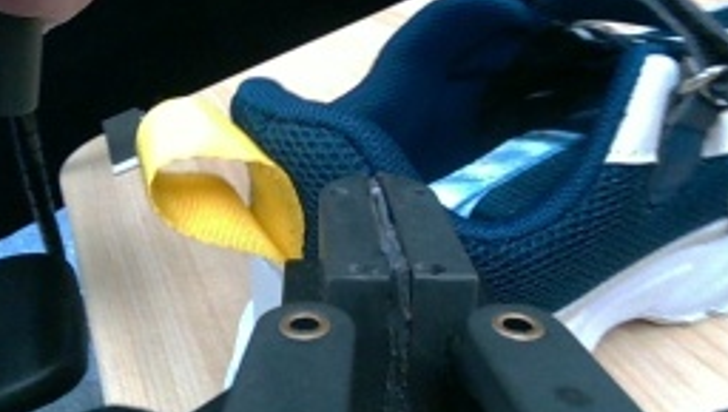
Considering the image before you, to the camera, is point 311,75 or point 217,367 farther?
point 311,75

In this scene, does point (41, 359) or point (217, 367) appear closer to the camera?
point (217, 367)

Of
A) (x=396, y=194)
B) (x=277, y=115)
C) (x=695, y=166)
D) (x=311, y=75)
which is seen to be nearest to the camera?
(x=396, y=194)

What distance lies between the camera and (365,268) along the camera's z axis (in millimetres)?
80

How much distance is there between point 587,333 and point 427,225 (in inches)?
3.96

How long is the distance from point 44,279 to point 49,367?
0.05 m

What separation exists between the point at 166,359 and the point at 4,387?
8.1 cm

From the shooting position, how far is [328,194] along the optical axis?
0.10 meters

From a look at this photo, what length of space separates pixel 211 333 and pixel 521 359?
0.16m

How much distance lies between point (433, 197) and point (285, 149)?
4.4 cm

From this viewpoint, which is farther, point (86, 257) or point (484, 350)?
point (86, 257)

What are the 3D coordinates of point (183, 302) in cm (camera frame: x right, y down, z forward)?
(-6.6, 3.5, 22.1)

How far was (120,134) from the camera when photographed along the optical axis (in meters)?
0.31

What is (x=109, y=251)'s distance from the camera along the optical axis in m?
0.25

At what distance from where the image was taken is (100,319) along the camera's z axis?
22.3cm

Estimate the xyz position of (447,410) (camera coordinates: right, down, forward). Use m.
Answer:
(0.010, 0.026, 0.080)

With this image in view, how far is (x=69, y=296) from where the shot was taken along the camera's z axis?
264mm

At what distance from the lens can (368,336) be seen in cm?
7.9

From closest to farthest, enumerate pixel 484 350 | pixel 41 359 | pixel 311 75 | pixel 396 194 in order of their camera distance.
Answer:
1. pixel 484 350
2. pixel 396 194
3. pixel 41 359
4. pixel 311 75

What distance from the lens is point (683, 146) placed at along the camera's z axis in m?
0.16

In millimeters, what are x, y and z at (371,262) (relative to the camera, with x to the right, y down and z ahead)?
(1, 7, 80)

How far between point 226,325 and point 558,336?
158mm

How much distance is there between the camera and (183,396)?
0.630 ft
